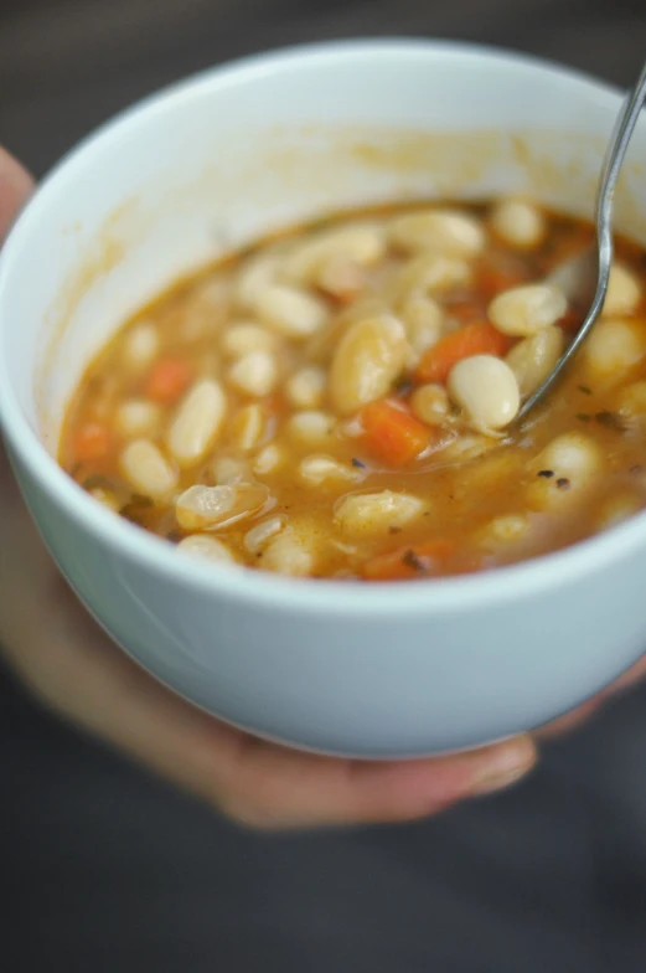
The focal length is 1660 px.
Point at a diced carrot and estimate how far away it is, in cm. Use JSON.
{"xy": [409, 561], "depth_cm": 24.7}
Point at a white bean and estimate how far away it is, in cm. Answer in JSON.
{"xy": [334, 248], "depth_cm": 30.8}
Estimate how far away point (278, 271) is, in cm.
31.0
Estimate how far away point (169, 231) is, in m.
0.31
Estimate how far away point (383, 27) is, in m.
0.38
